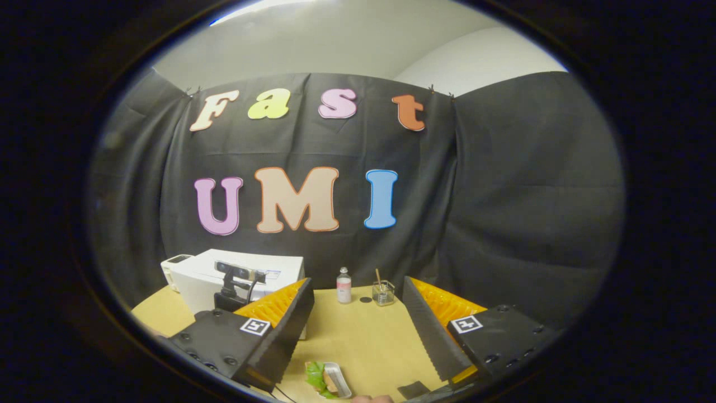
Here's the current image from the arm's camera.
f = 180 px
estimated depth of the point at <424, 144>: 32.7 in
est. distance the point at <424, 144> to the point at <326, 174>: 21.1 in
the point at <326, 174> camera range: 28.2 in
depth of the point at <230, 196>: 24.3 in
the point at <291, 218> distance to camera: 27.3 in
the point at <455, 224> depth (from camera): 32.3 in
